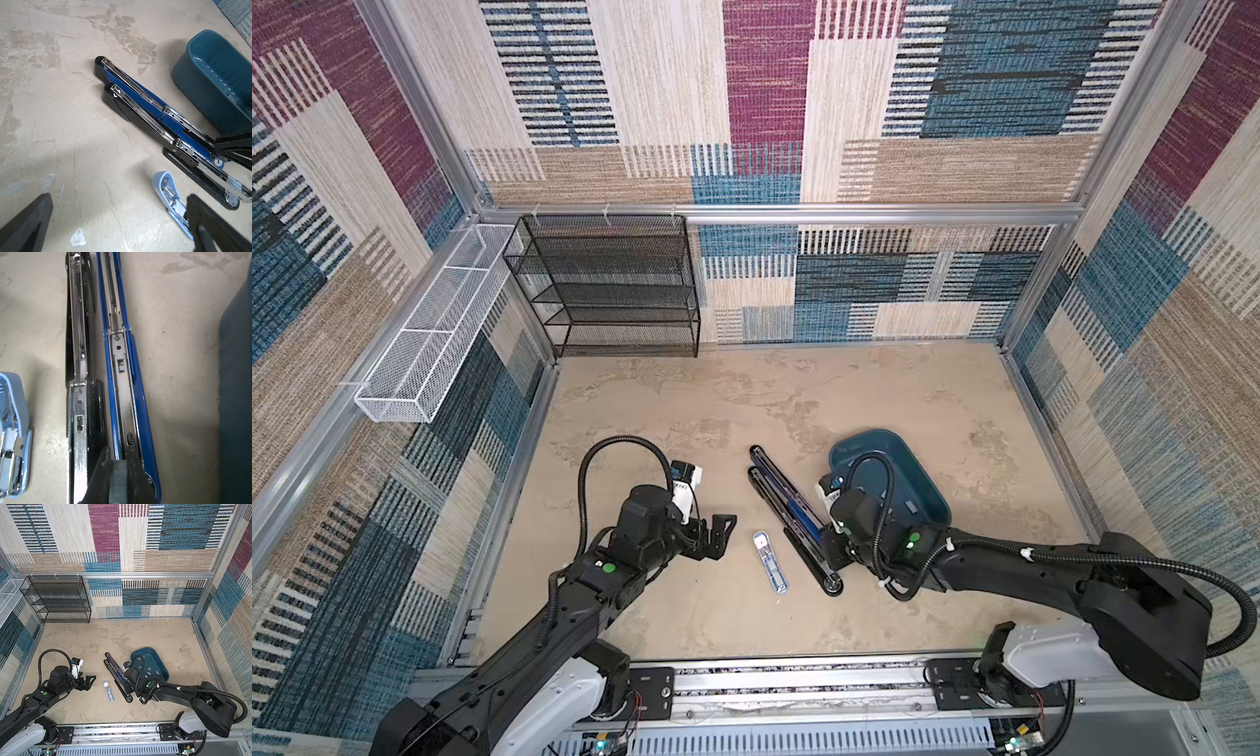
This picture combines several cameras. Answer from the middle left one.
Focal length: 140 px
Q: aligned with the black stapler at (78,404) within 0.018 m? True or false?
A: False.
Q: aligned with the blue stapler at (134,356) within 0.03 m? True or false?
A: False.
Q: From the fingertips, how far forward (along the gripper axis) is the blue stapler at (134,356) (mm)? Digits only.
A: 65
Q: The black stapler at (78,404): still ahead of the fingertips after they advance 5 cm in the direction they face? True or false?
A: False.
